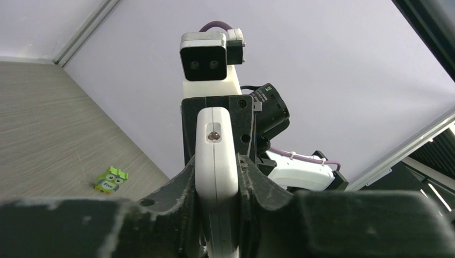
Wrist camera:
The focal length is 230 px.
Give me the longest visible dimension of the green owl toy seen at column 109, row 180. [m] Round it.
0.07 m
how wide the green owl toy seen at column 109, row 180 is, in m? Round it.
0.05 m
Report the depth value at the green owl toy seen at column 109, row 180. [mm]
548 mm
